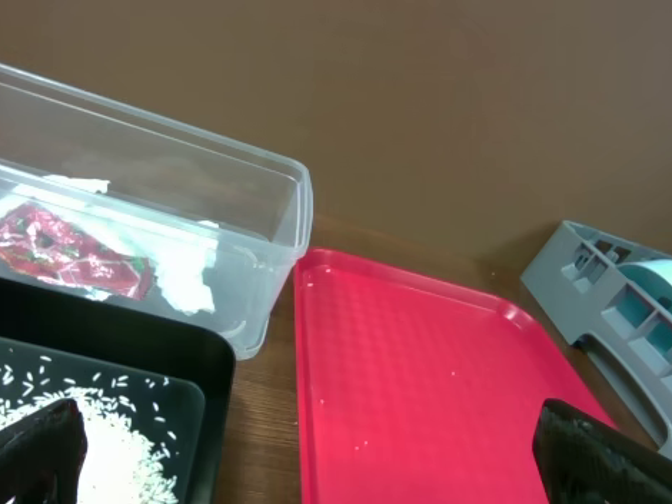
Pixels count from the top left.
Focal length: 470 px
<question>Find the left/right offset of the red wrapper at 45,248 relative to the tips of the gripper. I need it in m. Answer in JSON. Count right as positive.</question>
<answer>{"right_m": -0.186}</answer>
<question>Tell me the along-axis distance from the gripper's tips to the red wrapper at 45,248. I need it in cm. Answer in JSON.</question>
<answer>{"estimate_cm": 21.9}</answer>
